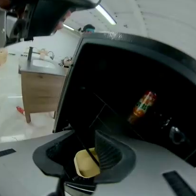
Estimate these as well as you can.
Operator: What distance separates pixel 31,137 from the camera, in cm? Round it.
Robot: 60 cm from the camera.
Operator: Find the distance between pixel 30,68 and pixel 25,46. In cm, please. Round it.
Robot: Around 543 cm.
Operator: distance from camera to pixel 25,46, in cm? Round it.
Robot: Its depth is about 252 cm.
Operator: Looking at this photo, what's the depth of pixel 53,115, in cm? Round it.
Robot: The depth is 105 cm.
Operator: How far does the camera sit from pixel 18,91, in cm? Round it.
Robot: Maybe 93 cm.
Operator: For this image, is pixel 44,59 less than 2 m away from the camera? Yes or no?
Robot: yes
